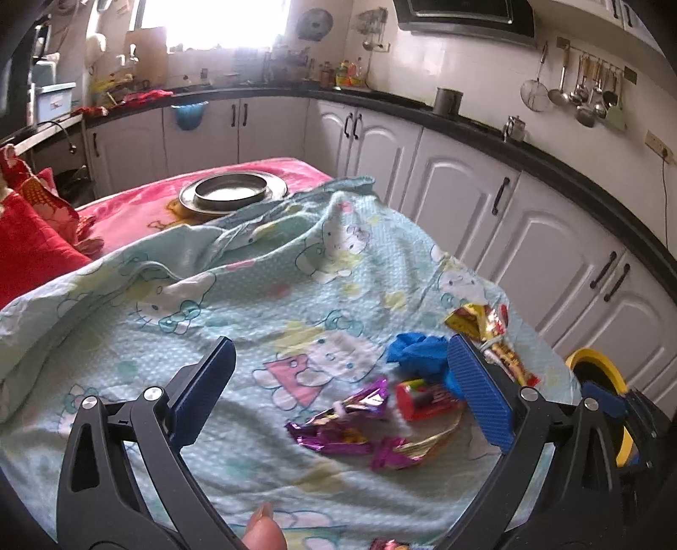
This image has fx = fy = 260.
Which one is more distant from the lens: the purple wrapper at pixel <339, 419> or the bowl at pixel <233, 193>?
Of the purple wrapper at pixel <339, 419> and the bowl at pixel <233, 193>, the one farther from the camera is the bowl.

What's the camera's distance to pixel <217, 127>? [millimetres] No need to be exact.
Measured from the camera, pixel <217, 127> is 1103 mm away.

Give me the range from the camera to pixel <516, 204>. [millimetres] No need to be exact.
Pixel <516, 204> lies at roughly 625 mm from the camera.

How far from pixel <240, 339> is pixel <324, 431>? [millimetres] No need to be exact.
The distance from pixel <324, 431> to pixel <240, 339> is 112 mm.

Is pixel <129, 185> in excess of 1900 mm from the lens? (yes/no)
no

pixel <438, 135> or the red pack at pixel <423, 398> nearer to camera
The nearer to the camera, of pixel <438, 135> and the red pack at pixel <423, 398>, is the red pack at pixel <423, 398>.

What's the depth to pixel <324, 431>? [millimetres] No need to be exact.
From the lens, pixel <324, 431> is about 157 mm away.

What distance is pixel <240, 339> from the camera at? [millimetres] No need to be exact.
Seen from the camera, pixel <240, 339> lies at a depth of 218 mm.

